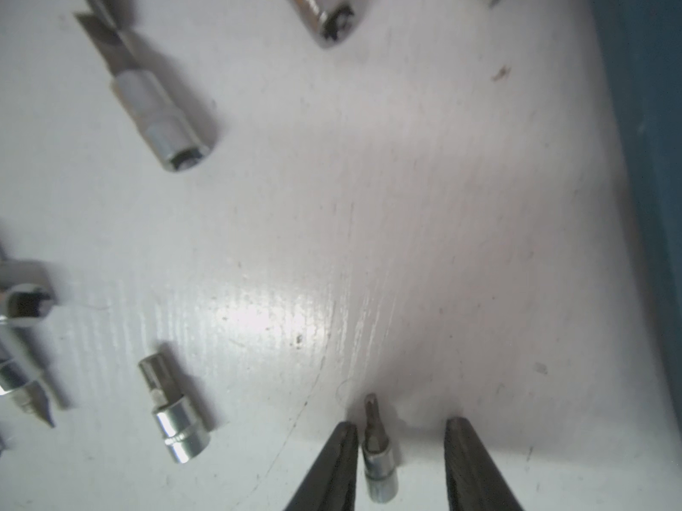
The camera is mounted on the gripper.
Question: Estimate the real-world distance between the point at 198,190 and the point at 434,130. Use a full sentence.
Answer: As the crow flies, the point at 198,190 to the point at 434,130 is 6.3cm.

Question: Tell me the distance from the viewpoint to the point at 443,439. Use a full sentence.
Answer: The distance between the camera and the point at 443,439 comes out to 9.0cm.

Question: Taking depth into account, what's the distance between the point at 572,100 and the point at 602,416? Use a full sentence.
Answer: The direct distance between the point at 572,100 and the point at 602,416 works out to 8.8cm.

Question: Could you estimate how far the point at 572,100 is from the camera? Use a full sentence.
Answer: The distance between the lens and the point at 572,100 is 6.3cm.

